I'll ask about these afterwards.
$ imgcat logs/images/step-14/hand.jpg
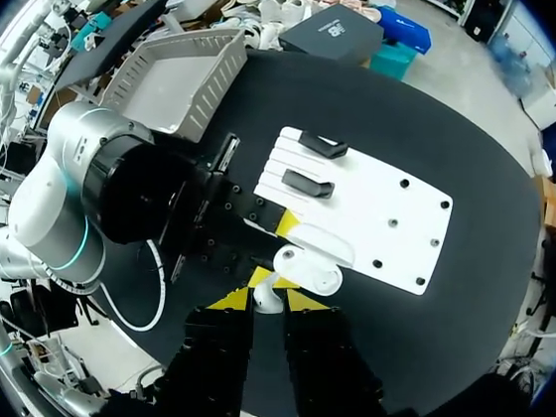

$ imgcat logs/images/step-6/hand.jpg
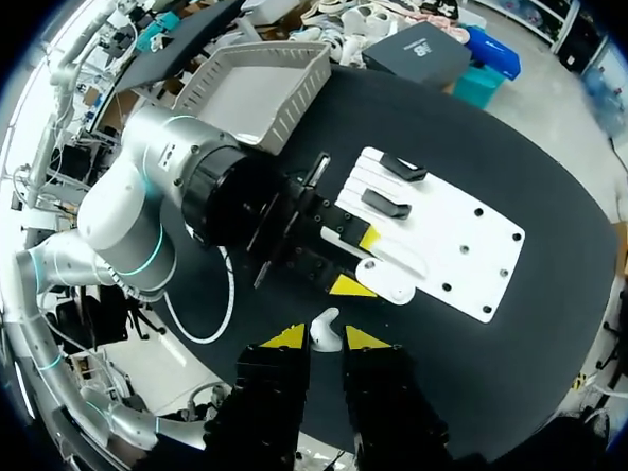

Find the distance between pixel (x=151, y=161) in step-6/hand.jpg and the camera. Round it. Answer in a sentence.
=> Seen from the camera, pixel (x=151, y=161) in step-6/hand.jpg lies at a depth of 7 in.
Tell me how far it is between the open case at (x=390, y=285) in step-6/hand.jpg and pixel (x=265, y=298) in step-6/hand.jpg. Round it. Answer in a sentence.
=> The distance from the open case at (x=390, y=285) in step-6/hand.jpg to pixel (x=265, y=298) in step-6/hand.jpg is 10 in.
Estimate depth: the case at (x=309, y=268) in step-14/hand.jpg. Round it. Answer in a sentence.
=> The depth of the case at (x=309, y=268) in step-14/hand.jpg is 5 in.
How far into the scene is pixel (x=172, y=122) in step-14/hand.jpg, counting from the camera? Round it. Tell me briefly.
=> Pixel (x=172, y=122) in step-14/hand.jpg sits 14 in from the camera.
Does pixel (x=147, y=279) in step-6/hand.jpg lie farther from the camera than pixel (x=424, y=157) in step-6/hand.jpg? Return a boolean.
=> false
